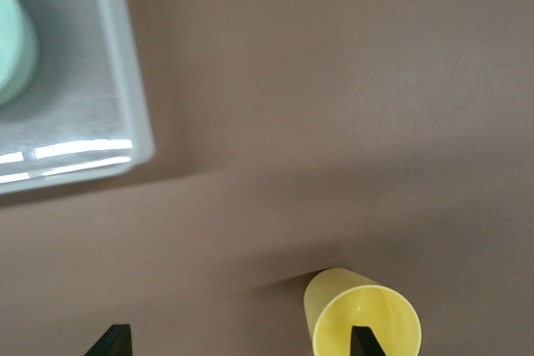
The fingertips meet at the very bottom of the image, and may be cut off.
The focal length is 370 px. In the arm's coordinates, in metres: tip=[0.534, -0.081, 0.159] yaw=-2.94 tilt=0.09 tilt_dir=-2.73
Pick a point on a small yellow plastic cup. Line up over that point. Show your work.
Small yellow plastic cup: at (373, 308)
Where the gripper would land: (237, 267)
Offset right in the picture: about 0.112 m
Offset up in the picture: about -0.034 m
Picture right, in the arm's axes = (cos(yaw), sin(yaw)) = (cos(-2.94), sin(-2.94)) = (-0.980, -0.200)
Picture up, in the arm's axes = (-sin(yaw), cos(yaw)) = (0.200, -0.980)
Move = offset right * picture right + offset up * picture up = 0.112 * (-0.980, -0.200) + (-0.034) * (0.200, -0.980) = (-0.117, 0.011) m
New position = tip + move = (0.534, -0.081) + (-0.117, 0.011) = (0.417, -0.070) m
Distance to move = sqrt((-0.117)^2 + 0.011^2) = 0.118 m
Lined up already (within 0.02 m)? 0.118 >= 0.02, so no
